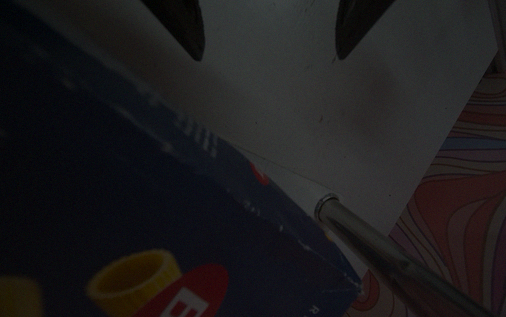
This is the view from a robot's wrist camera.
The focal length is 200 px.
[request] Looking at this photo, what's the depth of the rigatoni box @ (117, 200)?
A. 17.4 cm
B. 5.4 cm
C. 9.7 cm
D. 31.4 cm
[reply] B
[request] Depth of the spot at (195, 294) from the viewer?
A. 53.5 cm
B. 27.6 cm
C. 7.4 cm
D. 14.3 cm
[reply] C
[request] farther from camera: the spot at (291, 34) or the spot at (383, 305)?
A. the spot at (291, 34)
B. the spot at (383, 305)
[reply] B
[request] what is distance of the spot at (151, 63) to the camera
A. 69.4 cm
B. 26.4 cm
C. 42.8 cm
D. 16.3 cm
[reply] D
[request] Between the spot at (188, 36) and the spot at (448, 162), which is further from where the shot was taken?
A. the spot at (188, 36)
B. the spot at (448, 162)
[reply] B
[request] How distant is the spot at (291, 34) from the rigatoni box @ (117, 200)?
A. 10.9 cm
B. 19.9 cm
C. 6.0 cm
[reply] B
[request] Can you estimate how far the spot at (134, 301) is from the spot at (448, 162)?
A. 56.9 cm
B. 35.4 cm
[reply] A
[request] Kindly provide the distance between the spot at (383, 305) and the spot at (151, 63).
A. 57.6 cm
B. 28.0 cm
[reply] A
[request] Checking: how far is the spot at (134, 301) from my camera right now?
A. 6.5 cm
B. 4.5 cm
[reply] A
